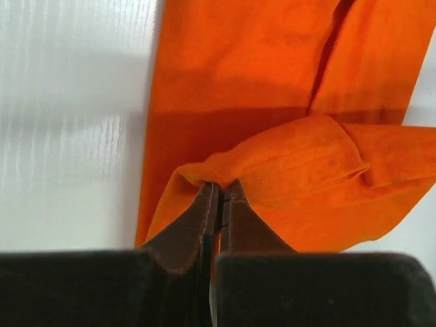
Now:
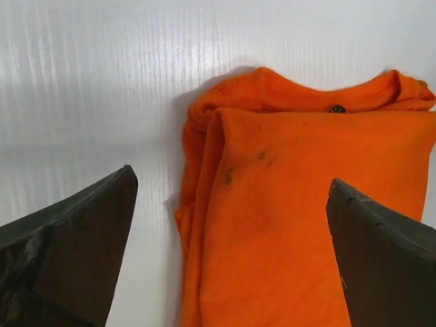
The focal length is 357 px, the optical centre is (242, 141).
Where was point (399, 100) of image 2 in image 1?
out of view
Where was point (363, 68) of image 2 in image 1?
out of view
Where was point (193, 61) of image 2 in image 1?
out of view
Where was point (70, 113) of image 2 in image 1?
out of view
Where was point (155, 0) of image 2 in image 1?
out of view
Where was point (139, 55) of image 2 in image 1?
out of view
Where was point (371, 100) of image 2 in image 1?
out of view
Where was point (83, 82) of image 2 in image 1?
out of view
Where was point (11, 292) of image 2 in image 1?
on the gripper
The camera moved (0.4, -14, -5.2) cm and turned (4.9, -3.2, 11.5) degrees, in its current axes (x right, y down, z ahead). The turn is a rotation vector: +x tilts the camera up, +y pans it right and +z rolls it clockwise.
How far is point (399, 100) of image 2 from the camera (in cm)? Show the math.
Same point in image 1: out of view, so can't triangulate
Estimated depth ≈ 28.4 cm
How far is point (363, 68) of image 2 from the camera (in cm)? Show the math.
Same point in image 1: out of view, so can't triangulate
Estimated depth ≈ 26.5 cm
